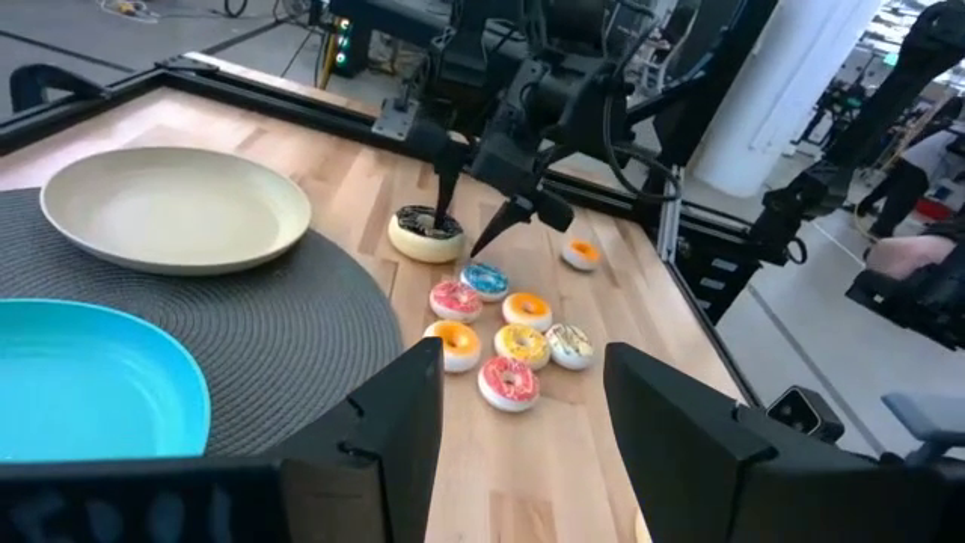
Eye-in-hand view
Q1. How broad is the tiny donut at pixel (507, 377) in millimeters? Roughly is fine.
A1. The physical width of the tiny donut at pixel (507, 377) comes out to 46 mm.

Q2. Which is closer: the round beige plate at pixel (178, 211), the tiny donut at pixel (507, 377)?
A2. Looking at the round beige plate at pixel (178, 211) and the tiny donut at pixel (507, 377), what sits nearer the lens is the tiny donut.

